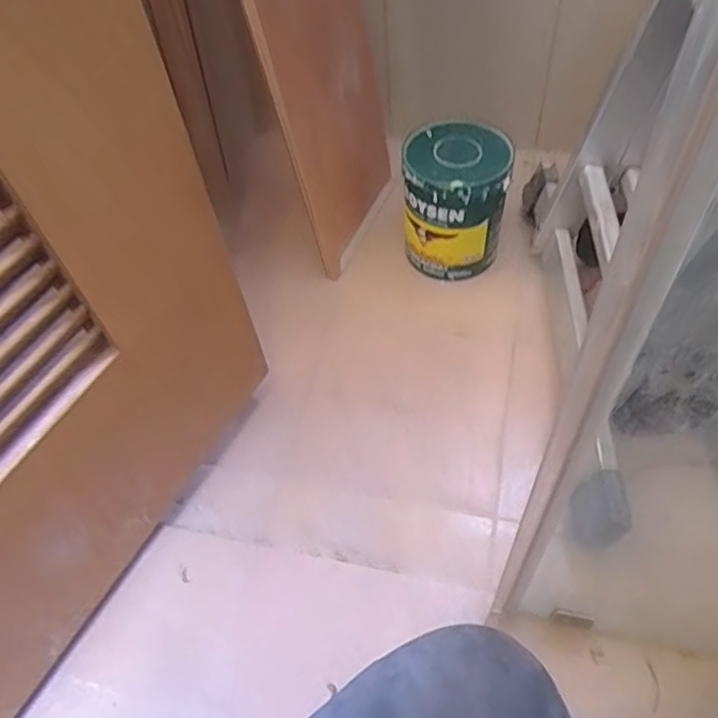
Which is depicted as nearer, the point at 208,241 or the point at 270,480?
the point at 208,241

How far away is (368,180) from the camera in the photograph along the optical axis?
44.43 inches

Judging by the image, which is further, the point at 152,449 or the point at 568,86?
the point at 568,86

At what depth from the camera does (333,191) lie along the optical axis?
1.03m

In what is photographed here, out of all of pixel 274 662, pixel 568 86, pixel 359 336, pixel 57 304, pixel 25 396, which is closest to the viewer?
pixel 57 304

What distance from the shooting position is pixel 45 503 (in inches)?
24.98

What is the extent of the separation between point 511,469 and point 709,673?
1.059ft

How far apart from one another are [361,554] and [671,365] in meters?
0.44

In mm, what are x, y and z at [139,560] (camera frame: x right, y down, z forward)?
(-286, 262, 808)

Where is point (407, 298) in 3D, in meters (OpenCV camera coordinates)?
(0.081, -0.102, 1.048)

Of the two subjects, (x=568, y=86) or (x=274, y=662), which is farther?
(x=568, y=86)

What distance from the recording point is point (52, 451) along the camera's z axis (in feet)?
2.01

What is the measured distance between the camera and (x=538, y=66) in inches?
44.30

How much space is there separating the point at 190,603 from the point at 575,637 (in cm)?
46.5

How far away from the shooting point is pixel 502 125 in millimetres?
1197

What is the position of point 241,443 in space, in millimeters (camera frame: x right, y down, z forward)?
(-176, 127, 925)

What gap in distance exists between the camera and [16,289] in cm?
22.4

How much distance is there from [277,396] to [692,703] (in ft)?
2.09

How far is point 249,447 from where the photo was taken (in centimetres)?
91.7

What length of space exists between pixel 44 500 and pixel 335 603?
0.36 metres

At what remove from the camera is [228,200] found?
1133 millimetres

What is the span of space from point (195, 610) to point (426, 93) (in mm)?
971

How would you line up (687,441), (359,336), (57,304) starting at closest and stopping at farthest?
(57,304), (687,441), (359,336)
